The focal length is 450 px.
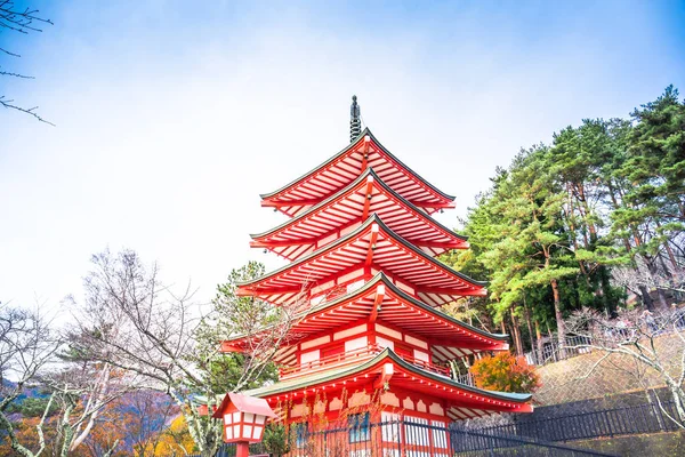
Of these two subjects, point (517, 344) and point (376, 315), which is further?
point (517, 344)

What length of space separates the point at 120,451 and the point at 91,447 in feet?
14.3

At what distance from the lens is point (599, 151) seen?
35.7m

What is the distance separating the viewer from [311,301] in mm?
17125

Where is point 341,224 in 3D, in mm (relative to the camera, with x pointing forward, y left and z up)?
(17875, 23, 159)

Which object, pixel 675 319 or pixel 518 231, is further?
pixel 518 231

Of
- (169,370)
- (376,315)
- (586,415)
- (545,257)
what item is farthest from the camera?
(545,257)

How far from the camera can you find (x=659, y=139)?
1112 inches

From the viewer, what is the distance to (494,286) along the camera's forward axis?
31.7 meters

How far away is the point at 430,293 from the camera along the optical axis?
18359 mm

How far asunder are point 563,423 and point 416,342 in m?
7.55

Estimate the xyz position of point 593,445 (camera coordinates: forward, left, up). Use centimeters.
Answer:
(1655, -925, -799)

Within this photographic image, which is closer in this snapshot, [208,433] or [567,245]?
[208,433]

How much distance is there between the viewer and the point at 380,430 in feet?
36.0

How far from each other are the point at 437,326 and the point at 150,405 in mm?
18275

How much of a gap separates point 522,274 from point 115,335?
26289mm

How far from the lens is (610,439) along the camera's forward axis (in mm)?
15961

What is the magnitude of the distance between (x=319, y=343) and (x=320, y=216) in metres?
4.74

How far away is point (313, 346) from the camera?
16375 mm

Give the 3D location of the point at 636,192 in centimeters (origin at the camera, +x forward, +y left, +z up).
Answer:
(2828, -1855, 227)

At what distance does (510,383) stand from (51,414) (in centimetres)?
3070

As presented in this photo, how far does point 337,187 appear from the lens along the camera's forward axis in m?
19.1

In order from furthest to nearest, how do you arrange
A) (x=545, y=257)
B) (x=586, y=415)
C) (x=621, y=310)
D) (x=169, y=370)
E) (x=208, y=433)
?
(x=545, y=257) > (x=621, y=310) > (x=586, y=415) > (x=169, y=370) > (x=208, y=433)
